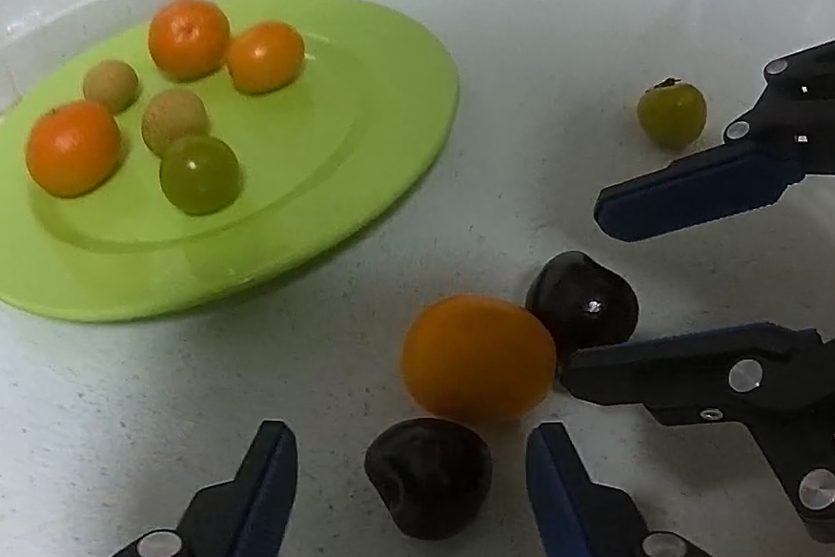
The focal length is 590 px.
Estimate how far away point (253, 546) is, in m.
0.083
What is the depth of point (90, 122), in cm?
19.9
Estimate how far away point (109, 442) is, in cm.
14.9
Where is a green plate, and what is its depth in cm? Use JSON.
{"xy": [330, 149], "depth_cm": 21.8}
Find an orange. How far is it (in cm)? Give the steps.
Location: (478, 361)
Opposite edges: (401, 358), (556, 358)
Size in pixels = 556 − 401 = 155 px
Actual size ≈ 3.8 cm
Distance = focal length × actual size / size in pixels = 590 × 3.8 / 155 = 14.5 cm
